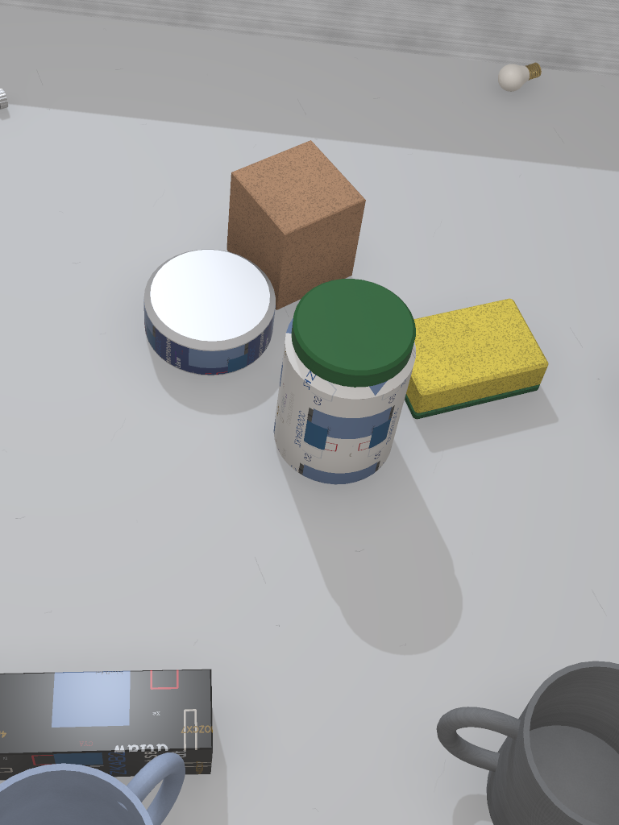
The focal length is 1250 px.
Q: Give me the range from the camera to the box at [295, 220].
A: 31.1 inches
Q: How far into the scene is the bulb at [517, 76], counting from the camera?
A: 38.6 inches
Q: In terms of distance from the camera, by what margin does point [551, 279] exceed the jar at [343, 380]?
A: 8.0 inches
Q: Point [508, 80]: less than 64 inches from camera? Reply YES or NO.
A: YES
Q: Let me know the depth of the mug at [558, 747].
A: 26.8 inches
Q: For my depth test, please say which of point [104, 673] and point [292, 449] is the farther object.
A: point [292, 449]
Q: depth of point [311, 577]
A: 28.8 inches
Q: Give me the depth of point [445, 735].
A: 25.0 inches
